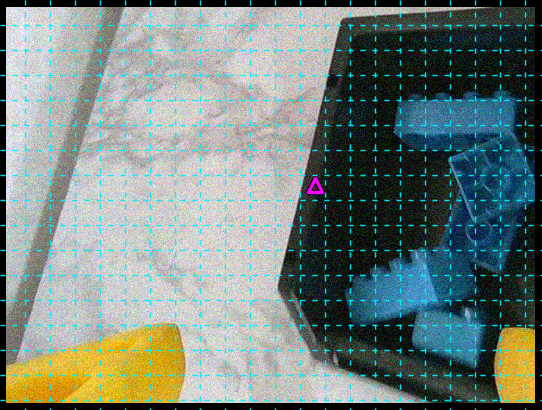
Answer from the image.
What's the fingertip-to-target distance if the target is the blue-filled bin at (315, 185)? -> approximately 12.4 cm
